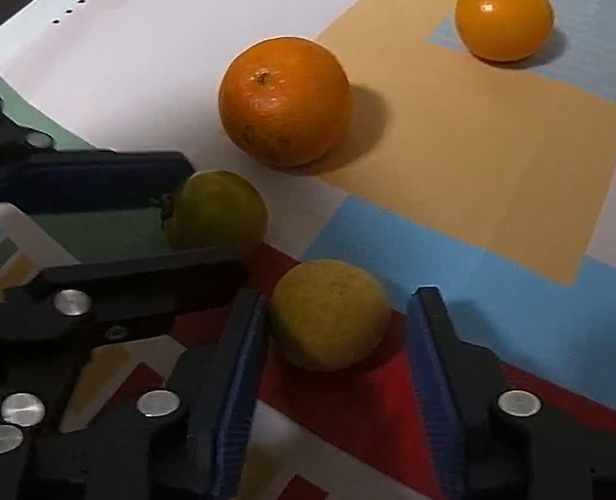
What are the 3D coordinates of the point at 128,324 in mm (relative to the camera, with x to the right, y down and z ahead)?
(-40, 18, 113)

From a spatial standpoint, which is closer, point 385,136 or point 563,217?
point 563,217

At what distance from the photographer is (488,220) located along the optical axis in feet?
0.483

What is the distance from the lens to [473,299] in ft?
0.445

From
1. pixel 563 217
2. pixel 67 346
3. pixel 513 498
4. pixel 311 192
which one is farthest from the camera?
pixel 311 192

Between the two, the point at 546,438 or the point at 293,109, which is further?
the point at 293,109

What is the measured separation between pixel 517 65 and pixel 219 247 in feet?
0.426

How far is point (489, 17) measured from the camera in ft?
0.541

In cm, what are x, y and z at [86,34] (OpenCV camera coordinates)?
(-11.1, -10.2, 23.1)

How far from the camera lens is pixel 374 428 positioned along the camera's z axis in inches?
4.84

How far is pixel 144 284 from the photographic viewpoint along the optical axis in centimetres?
11.8

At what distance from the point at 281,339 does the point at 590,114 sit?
5.07 inches

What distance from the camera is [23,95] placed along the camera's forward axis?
216mm

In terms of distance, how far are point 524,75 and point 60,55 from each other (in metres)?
0.209

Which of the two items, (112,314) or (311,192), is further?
(311,192)

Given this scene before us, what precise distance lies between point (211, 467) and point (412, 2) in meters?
0.204

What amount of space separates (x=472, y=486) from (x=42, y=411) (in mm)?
69

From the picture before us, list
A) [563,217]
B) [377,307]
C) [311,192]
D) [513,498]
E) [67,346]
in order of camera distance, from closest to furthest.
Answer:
1. [513,498]
2. [67,346]
3. [377,307]
4. [563,217]
5. [311,192]

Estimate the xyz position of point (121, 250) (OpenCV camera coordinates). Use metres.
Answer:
(-0.060, 0.002, 0.163)

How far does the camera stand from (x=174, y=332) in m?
0.145

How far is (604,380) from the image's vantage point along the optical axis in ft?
0.383

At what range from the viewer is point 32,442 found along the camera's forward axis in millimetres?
73
